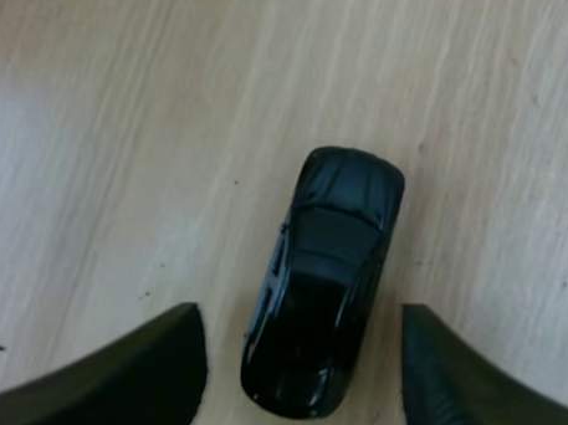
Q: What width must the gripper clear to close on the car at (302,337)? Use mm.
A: approx. 27 millimeters
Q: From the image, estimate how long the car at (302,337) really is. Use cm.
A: approx. 6.8 centimeters
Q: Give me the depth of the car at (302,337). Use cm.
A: approx. 11.3 centimeters
